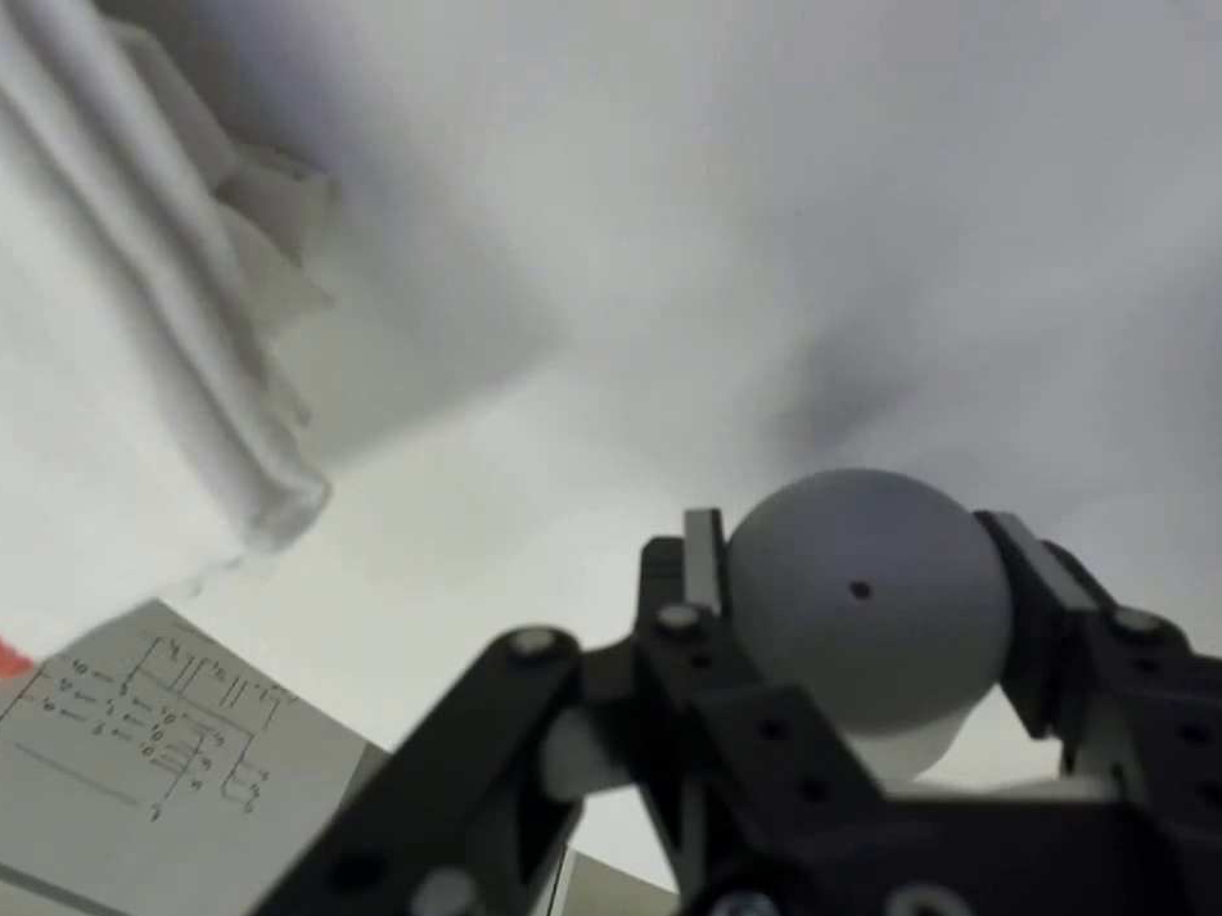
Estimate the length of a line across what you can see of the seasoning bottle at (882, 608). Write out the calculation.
Physical size ≈ 4.9 cm
Edges: (764, 499), (980, 697)
Size in pixels = √((980 - 764)² + (697 - 499)²) = 293 px
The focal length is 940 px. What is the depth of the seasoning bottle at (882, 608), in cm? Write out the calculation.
Distance = focal length · physical size / size in pixels = 940 · 4.9 / 293 = 15.7 cm
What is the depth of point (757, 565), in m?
0.162
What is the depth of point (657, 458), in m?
0.206
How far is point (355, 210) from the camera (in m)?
0.171
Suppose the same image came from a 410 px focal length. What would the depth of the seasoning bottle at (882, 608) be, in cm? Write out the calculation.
Distance = focal length · physical size / size in pixels = 410 · 4.9 / 293 = 6.9 cm
